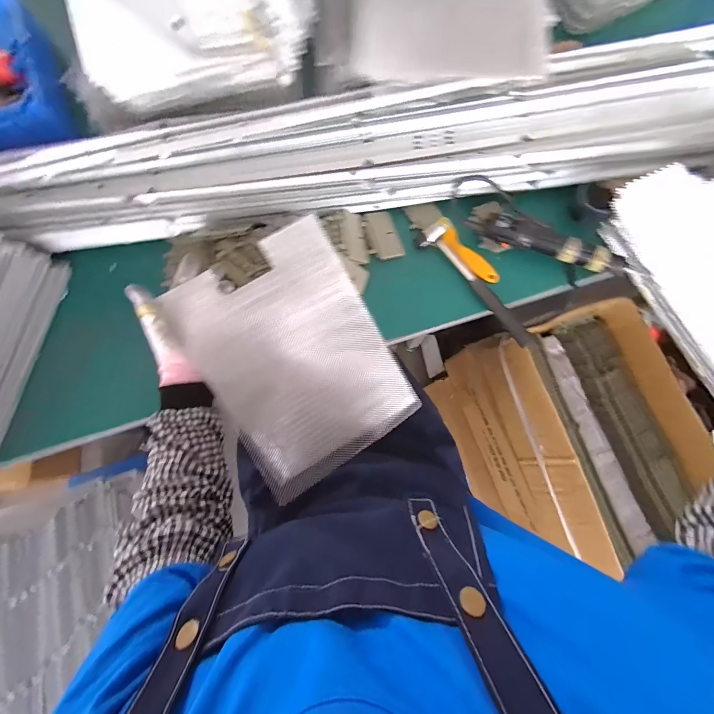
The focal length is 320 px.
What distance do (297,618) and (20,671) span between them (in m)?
0.486

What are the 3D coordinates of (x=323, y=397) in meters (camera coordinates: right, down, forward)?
(-0.052, 0.063, 0.493)

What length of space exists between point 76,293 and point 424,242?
1.904 ft

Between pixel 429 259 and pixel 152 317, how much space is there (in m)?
0.413

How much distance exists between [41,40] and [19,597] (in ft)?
2.802

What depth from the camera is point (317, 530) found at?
0.300 meters

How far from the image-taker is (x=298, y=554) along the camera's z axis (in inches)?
10.58

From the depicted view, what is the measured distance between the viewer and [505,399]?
2.226 feet

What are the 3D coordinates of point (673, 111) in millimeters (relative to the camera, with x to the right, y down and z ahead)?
(475, -368, 477)

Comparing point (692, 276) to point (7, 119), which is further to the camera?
point (692, 276)

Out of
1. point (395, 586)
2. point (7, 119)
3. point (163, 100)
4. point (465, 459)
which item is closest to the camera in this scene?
point (395, 586)

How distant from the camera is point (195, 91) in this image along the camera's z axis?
47.2cm

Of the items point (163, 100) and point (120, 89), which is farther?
point (163, 100)

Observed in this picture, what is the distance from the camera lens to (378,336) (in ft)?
1.627

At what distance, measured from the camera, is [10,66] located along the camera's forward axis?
513mm

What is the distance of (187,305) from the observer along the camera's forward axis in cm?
43.2

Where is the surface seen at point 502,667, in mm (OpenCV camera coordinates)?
(81, 172, 176)

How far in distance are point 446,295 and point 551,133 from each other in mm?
303

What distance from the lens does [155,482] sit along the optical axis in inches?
15.17

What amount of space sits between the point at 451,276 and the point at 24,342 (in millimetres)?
667

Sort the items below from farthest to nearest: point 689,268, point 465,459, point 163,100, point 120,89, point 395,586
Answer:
point 465,459, point 689,268, point 163,100, point 120,89, point 395,586

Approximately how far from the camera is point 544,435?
606 millimetres

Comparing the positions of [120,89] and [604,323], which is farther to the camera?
[604,323]
